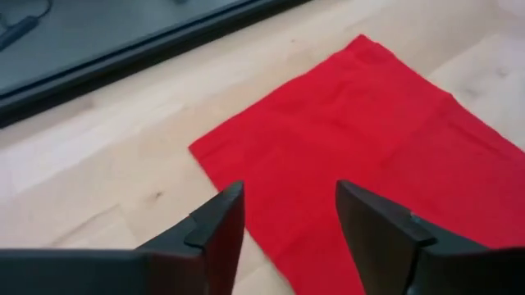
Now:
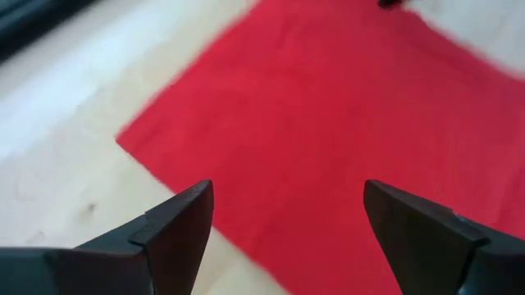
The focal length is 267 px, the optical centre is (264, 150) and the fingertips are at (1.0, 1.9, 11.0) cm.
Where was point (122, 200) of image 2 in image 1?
[183, 194]
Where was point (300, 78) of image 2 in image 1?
[343, 127]
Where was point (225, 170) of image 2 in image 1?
[267, 185]
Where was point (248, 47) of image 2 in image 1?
[305, 97]
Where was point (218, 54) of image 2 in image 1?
[279, 98]
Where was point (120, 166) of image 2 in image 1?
[187, 168]
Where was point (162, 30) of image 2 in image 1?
[240, 74]
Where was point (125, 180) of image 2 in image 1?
[189, 179]
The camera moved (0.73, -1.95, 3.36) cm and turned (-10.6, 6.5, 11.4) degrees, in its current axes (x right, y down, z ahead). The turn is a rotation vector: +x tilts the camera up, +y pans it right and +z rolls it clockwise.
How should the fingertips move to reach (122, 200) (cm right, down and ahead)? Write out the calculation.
In image 1: (183, 194)
Lens distortion: small
With the camera's turn undone = (183, 194) rotated by (10.6, -6.5, -11.4) degrees = (156, 164)
Shift in y = 164 − 200 = -36 px
Pixels from centre = 164 − 150 = 14 px
Depth = (focal length × move down − pixels from centre × move ahead) ÷ shift = (267 × (-1.95) − 14 × 3.36) ÷ (-36) = (-520.65 − 47.04) ÷ (-36) = -567.69 ÷ (-36) = 15.8 cm
Right of the camera = (x − centre x) × depth ÷ focal length = (122 − 264) × 15.8 ÷ 267 = -8.4 cm
Down from the camera = (y − centre y) × depth ÷ focal length = (200 − 150) × 15.8 ÷ 267 = 3.0 cm
Offset = (right, down, depth) − fingertips = (-8.4, 3.0, 15.8) − (1.0, 1.9, 11.0) = (-9.4, 1.1, 4.8) cm
Between the fingers? no
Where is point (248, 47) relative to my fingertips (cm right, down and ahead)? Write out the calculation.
In image 1: (305, 97)
Lens distortion: small
With the camera's turn undone = (305, 97) rotated by (10.6, -6.5, -11.4) degrees = (259, 40)
Shift in x = 259 − 248 = 11 px
Pixels from centre = 259 − 264 = -5 px
Depth = (focal length × move right − pixels from centre × move ahead) ÷ shift = (267 × 0.73 − (-5) × 3.36) ÷ 11 = (194.91 − (-16.8)) ÷ 11 = 211.71 ÷ 11 = 19.2 cm
Right of the camera = (x − centre x) × depth ÷ focal length = (248 − 264) × 19.2 ÷ 267 = -1.2 cm
Down from the camera = (y − centre y) × depth ÷ focal length = (47 − 150) × 19.2 ÷ 267 = -7.4 cm
Offset = (right, down, depth) − fingertips = (-1.2, -7.4, 19.2) − (1.0, 1.9, 11.0) = (-2.2, -9.3, 8.2) cm
Between the fingers? no
